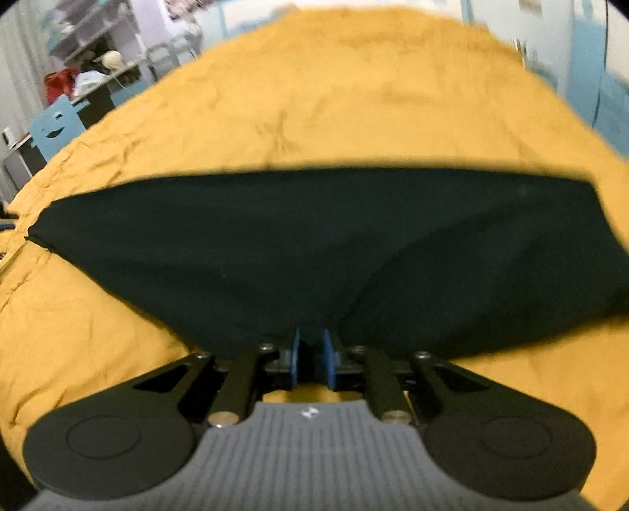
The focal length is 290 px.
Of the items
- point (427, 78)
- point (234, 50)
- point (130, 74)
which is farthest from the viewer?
point (130, 74)

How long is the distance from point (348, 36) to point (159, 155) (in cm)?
93.1

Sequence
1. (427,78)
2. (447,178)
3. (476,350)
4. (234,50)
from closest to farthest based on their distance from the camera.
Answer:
(476,350), (447,178), (427,78), (234,50)

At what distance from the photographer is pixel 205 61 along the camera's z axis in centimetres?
92.9

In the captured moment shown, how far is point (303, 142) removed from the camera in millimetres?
346

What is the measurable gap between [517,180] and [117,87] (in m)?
2.400

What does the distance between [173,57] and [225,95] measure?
141.0 cm

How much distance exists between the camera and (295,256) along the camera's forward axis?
0.591 ft

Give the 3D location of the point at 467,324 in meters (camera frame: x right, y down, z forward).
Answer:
(0.082, 0.031, 0.137)

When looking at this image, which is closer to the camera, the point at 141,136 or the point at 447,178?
the point at 447,178

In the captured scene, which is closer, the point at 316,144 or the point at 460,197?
the point at 460,197

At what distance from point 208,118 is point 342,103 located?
10.97 inches

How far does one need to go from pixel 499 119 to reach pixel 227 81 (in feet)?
2.473

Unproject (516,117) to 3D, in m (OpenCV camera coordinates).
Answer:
(0.319, -0.231, 0.332)

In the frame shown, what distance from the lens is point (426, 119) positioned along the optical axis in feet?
1.112

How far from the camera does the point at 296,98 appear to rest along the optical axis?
1.587 feet

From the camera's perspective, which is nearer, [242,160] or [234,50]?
[242,160]

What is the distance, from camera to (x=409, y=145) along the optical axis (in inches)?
11.90

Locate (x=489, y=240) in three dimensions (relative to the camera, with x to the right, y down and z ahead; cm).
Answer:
(11.0, -1.6, 15.8)

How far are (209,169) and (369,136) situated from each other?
20.7 cm

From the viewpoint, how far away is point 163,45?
4.321 ft

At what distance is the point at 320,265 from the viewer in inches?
6.86

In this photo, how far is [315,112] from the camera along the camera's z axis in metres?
0.409
